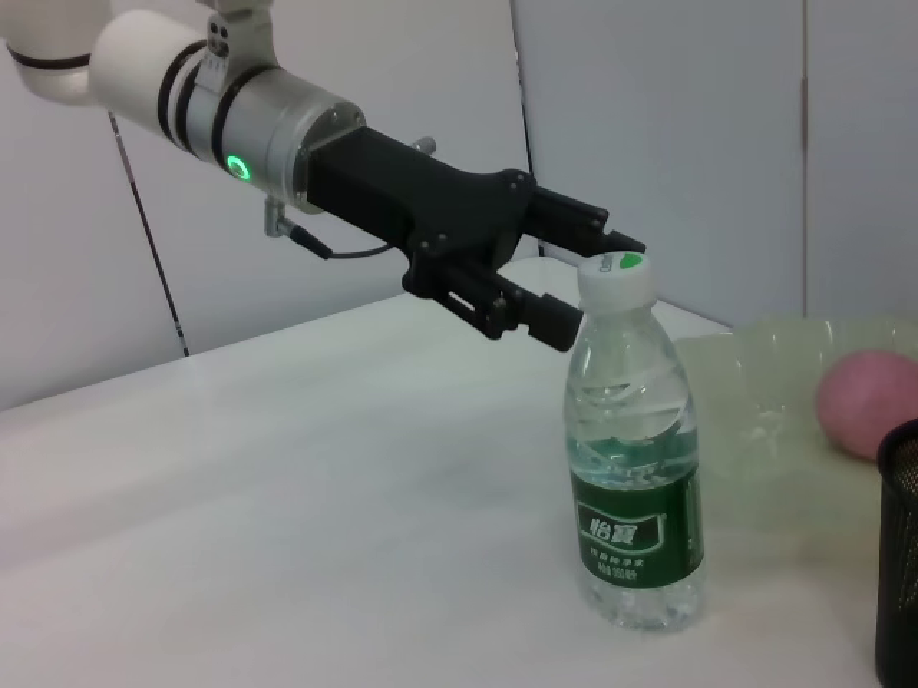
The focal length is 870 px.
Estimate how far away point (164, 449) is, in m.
0.685
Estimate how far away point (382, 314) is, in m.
0.900
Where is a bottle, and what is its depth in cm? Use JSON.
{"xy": [628, 409], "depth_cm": 37.6}
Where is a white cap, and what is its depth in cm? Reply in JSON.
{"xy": [617, 280], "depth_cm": 36.0}
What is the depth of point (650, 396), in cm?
37.6
